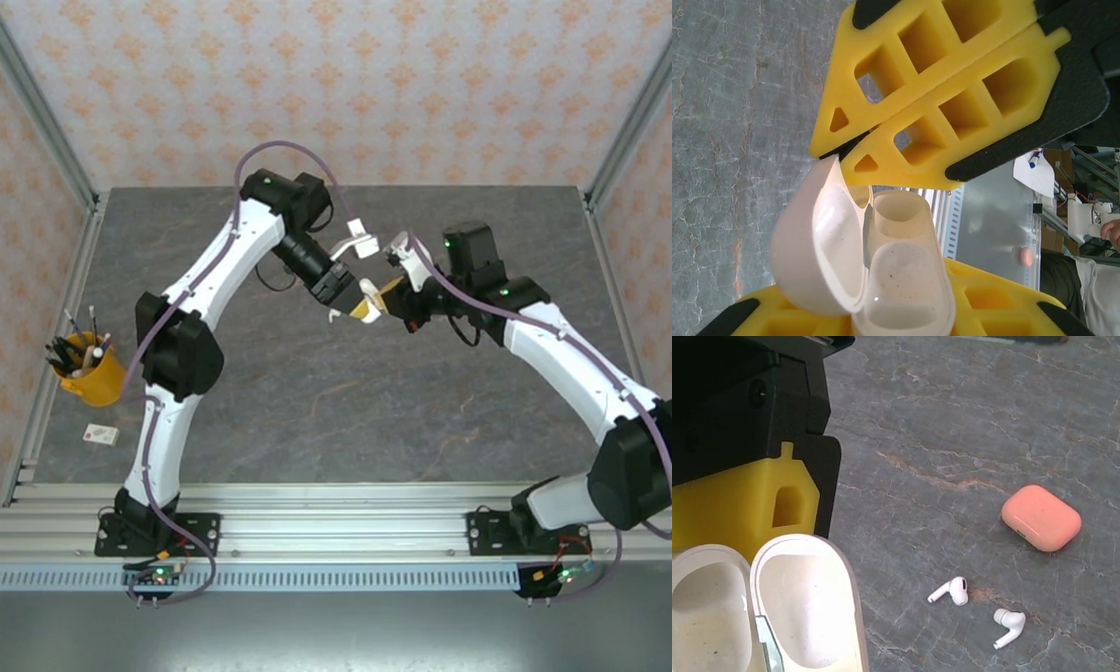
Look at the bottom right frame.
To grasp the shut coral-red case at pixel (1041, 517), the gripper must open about 5.9 centimetres.
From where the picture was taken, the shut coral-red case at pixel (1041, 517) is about 32.2 centimetres away.
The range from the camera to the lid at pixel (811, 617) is 8.8 centimetres.
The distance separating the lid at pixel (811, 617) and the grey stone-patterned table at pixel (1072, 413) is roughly 40.6 centimetres.
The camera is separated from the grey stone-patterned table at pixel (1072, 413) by 39.4 centimetres.
